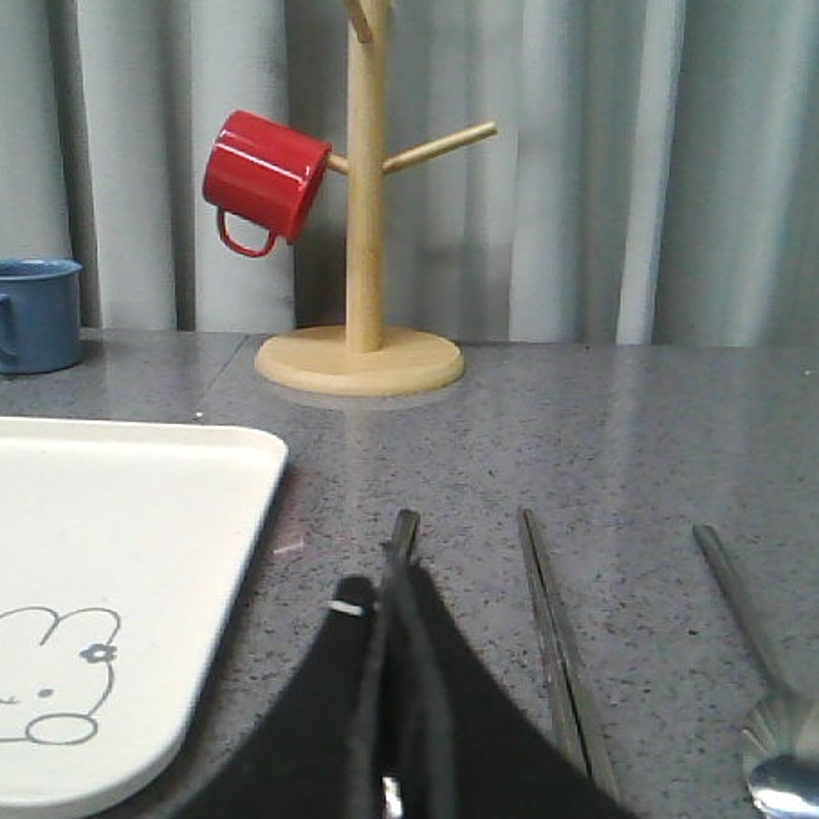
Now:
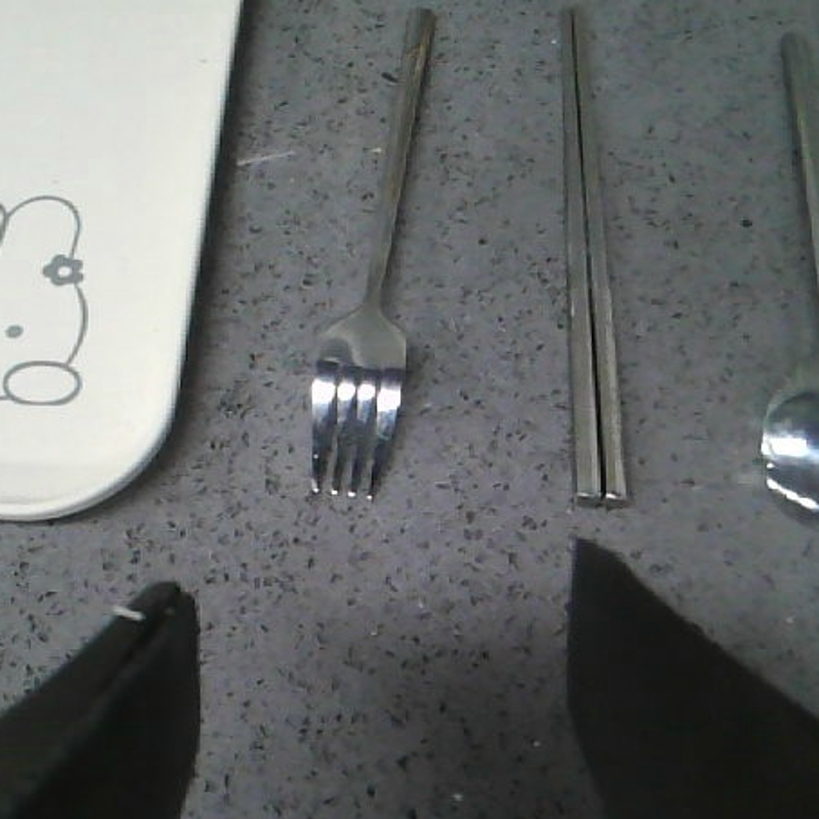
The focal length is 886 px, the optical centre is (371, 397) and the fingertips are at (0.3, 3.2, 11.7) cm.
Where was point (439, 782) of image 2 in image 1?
out of view
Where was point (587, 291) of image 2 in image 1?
[561, 664]
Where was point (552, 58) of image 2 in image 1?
[513, 536]
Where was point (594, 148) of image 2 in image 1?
[554, 584]
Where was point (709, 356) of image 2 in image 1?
[682, 720]
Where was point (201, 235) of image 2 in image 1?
[221, 629]
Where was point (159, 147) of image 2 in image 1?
[195, 580]
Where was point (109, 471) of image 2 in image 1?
[106, 791]
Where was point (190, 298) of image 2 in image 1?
[206, 669]
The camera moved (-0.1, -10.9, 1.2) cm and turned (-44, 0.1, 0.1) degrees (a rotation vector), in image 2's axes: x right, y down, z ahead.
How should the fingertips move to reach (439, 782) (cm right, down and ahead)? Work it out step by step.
In image 1: out of view, so can't triangulate
Depth ≈ 20.2 cm
Right of the camera = (x - centre x) × depth / focal length = (439 - 371) × 20.2 / 886 = 1.6 cm
Down from the camera = (y - centre y) × depth / focal length = (782 - 397) × 20.2 / 886 = 8.8 cm
From the fingertips = (right, down, depth) - fingertips = (1.6, 8.8, 20.2) - (0.3, 3.2, 11.7) = (1.3, 5.6, 8.5) cm
Between the fingers? no
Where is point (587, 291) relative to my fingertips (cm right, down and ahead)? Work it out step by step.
In image 1: (561, 664)
Lens distortion: small
With the camera's turn undone = (561, 664) rotated by (44, -0.1, -0.1) degrees = (574, -59)
Shift in y = -59 - 291 = -350 px
Pixels from centre = -59 - 397 = -456 px
Depth = (focal length × move down - pixels from centre × move ahead) / shift = (886 × (-10.9) - (-456) × 1.2) / (-350) = (-9657.4 - (-547.2)) / (-350) = -9110.2 / (-350) = 26.0 cm
Right of the camera = (x - centre x) × depth / focal length = (587 - 371) × 26.0 / 886 = 6.3 cm
Down from the camera = (y - centre y) × depth / focal length = (291 - 397) × 26.0 / 886 = -3.1 cm
From the fingertips = (right, down, depth) - fingertips = (6.3, -3.1, 26.0) - (0.3, 3.2, 11.7) = (6.0, -6.3, 14.3) cm
Between the fingers? no
